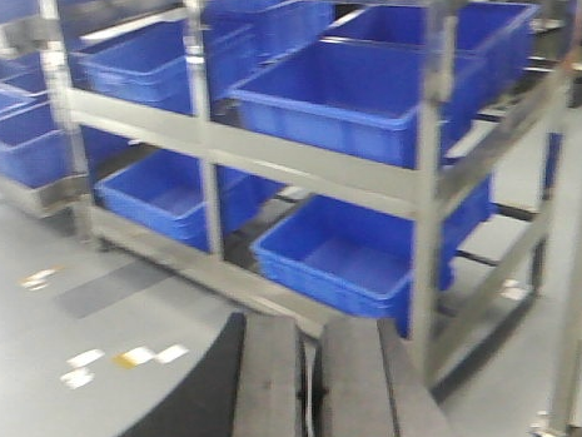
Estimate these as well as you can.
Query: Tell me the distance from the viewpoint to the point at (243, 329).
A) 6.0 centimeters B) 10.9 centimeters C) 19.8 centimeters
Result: B
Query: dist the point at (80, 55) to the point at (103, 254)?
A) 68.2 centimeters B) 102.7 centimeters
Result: A
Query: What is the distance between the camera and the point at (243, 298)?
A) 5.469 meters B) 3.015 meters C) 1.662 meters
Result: C
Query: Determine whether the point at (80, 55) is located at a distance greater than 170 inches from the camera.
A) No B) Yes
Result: A
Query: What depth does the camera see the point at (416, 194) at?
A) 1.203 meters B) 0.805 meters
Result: A
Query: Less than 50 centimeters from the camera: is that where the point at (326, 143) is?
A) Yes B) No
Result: B
